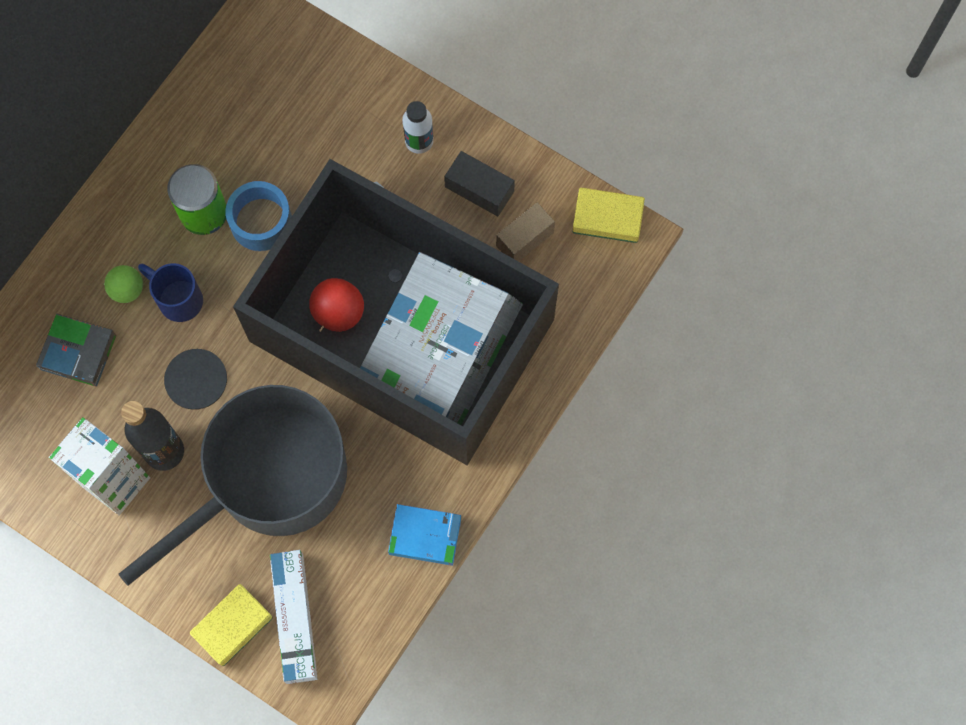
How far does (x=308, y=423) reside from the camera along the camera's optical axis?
96.84 inches

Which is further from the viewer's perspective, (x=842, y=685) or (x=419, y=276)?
(x=842, y=685)

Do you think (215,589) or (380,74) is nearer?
(215,589)

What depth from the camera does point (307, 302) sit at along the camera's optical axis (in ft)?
8.246

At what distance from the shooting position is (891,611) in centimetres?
300.4

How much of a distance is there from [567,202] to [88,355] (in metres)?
0.760

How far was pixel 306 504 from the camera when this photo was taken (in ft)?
7.959

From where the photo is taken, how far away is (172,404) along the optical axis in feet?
8.110

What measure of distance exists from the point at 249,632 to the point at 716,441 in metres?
1.095

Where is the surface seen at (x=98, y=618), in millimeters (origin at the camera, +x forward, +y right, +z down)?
(3001, -694, 462)

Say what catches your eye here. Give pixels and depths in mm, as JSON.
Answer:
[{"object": "coaster", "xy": [196, 379], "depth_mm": 2479}, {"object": "mug", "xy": [174, 291], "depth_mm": 2517}]

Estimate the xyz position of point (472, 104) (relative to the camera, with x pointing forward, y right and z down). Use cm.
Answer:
(260.8, -1.6, -40.5)

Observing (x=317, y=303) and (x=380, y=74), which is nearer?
(x=317, y=303)

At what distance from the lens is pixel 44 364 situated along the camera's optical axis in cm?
245.8

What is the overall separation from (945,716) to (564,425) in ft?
2.805

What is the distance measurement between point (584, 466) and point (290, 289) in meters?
0.803

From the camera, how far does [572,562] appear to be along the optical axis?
302.9 centimetres

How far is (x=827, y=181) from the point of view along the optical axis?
10.620 feet
